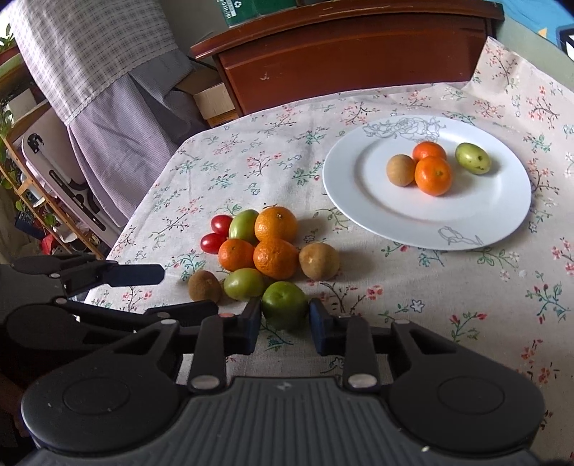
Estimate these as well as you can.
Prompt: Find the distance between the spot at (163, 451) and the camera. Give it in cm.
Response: 3.4 centimetres

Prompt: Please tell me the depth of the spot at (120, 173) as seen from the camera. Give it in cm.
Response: 57.2 centimetres

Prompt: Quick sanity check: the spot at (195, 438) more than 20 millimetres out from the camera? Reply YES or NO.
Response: YES

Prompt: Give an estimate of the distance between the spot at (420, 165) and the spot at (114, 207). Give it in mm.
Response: 789 millimetres

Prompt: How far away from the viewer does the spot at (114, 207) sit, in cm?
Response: 68.1 centimetres

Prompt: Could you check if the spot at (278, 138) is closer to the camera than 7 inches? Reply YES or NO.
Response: NO

